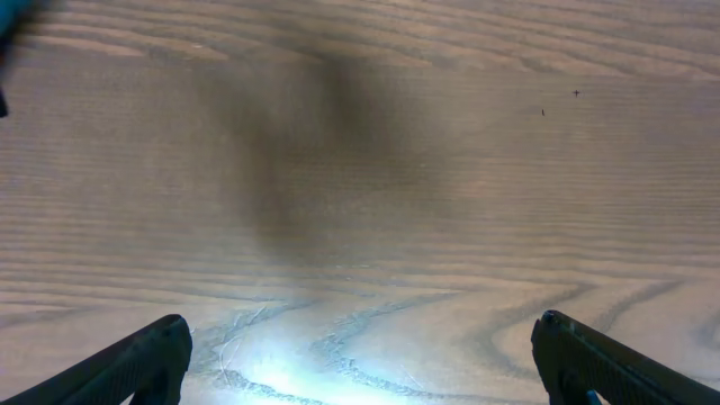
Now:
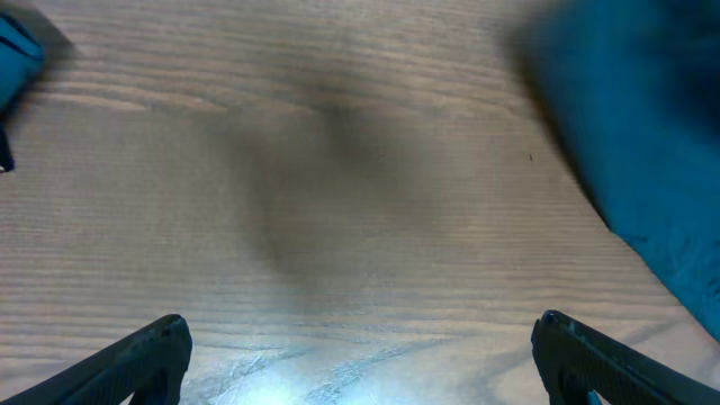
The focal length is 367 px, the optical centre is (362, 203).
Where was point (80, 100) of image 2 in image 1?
[73, 44]
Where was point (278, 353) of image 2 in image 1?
[282, 305]
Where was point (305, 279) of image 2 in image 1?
[309, 232]
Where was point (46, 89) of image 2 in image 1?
[37, 31]
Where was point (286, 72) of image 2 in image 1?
[289, 18]
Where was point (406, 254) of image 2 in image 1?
[412, 209]
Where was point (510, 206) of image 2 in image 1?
[519, 162]
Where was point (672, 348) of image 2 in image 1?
[677, 306]
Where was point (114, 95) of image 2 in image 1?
[108, 39]
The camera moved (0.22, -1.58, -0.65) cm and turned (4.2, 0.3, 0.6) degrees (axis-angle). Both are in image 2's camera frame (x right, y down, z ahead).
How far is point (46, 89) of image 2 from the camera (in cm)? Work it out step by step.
Match in image 1: (37, 31)
Lens distortion: small
With the camera's turn undone = (37, 31) rotated by (-4.2, -0.3, -0.6) degrees = (42, 65)
Parallax in y = 65 - 89 = -24 px
Pixels from centre = 65 - 203 = -138 px
Depth = (focal length * move down - pixels from centre * move ahead) / parallax = (367 * (-1.58) - (-138) * (-0.65)) / (-24) = (-579.86 - 89.7) / (-24) = -669.56 / (-24) = 27.9 cm
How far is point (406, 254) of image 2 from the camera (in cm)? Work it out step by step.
Match in image 1: (412, 209)
Lens distortion: small
With the camera's turn undone = (412, 209) rotated by (-4.2, -0.3, -0.6) degrees = (410, 235)
Parallax in y = 235 - 254 = -19 px
Pixels from centre = 235 - 203 = 32 px
Depth = (focal length * move down - pixels from centre * move ahead) / parallax = (367 * (-1.58) - 32 * (-0.65)) / (-19) = (-579.86 - (-20.8)) / (-19) = -559.06 / (-19) = 29.4 cm
